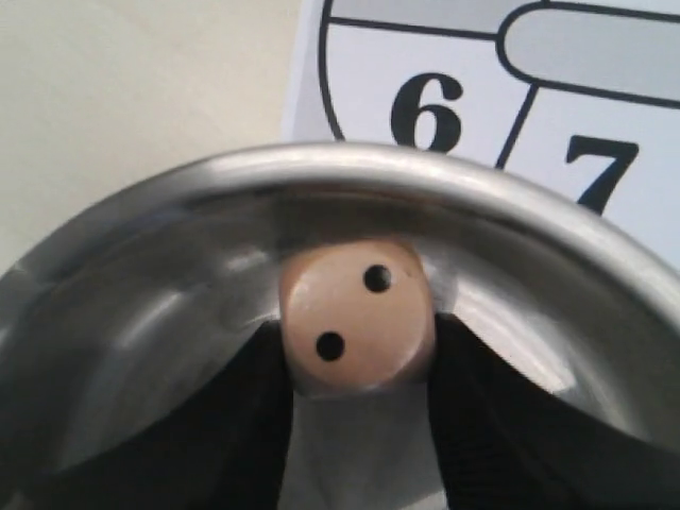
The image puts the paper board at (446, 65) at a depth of 5.7 in.
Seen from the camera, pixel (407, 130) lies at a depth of 5.7 in.
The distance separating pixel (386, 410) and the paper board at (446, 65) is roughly 3.7 in.
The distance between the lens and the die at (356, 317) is 4.2 in.
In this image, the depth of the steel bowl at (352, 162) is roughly 4.0 in.
